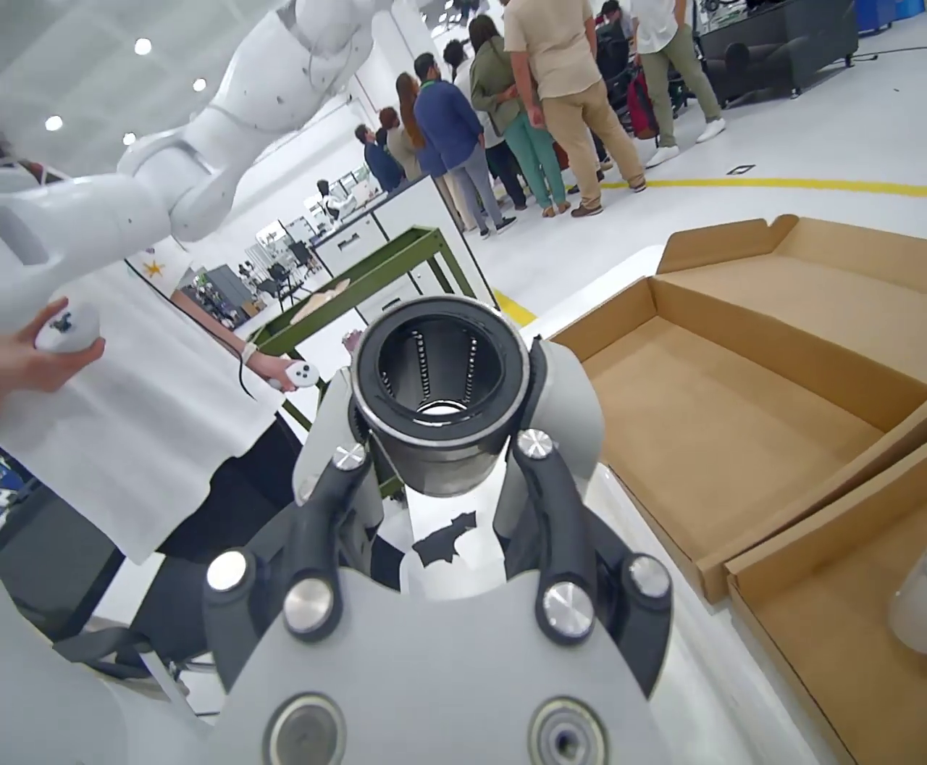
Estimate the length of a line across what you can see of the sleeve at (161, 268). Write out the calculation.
True size ≈ 8.5 cm
Edge pixels: (145, 280), (185, 251)
Size in the image = √((185 - 145)² + (280 - 251)²) = 49 px
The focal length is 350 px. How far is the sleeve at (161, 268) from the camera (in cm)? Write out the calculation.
Depth = focal length × true size / size in the image = 350 × 8.5 / 49 = 60.7 cm
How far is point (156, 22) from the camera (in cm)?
342.0
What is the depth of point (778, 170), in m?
1.710
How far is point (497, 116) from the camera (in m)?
2.712
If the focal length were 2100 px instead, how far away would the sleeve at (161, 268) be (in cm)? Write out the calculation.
Depth = focal length × true size / size in the image = 2100 × 8.5 / 49 = 364.3 cm
